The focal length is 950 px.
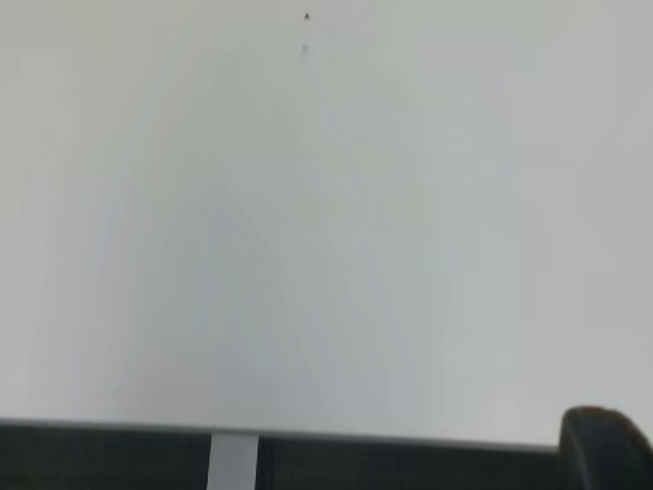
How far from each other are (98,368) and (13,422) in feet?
0.168

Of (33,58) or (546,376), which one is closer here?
(546,376)

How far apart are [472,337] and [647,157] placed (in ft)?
0.458

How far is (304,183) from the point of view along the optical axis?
0.505 meters

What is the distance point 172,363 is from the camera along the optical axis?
0.472 metres

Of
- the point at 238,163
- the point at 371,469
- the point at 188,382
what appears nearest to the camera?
the point at 188,382

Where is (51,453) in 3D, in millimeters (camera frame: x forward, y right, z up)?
(1314, -378, -288)

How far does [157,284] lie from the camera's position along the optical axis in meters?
0.486

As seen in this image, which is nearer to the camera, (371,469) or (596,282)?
(596,282)

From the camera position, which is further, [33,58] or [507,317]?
[33,58]

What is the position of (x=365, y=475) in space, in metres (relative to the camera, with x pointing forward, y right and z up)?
(1.300, 0.053, -0.317)

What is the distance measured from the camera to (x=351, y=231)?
1.626 feet

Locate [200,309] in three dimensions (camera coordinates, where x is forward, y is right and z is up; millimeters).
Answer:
(481, -64, -33)

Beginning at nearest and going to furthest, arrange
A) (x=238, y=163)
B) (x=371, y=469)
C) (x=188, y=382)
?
1. (x=188, y=382)
2. (x=238, y=163)
3. (x=371, y=469)

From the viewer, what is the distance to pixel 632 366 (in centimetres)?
47.1

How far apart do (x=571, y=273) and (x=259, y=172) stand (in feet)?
0.561

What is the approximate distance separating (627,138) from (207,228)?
0.230 metres

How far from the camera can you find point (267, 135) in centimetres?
51.5

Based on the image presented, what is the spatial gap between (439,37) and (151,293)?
8.45 inches

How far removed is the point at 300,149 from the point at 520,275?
13.4 centimetres

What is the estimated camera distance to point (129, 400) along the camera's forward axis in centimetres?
46.5

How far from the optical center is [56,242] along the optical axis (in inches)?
19.46

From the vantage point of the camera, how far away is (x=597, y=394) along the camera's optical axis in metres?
0.466
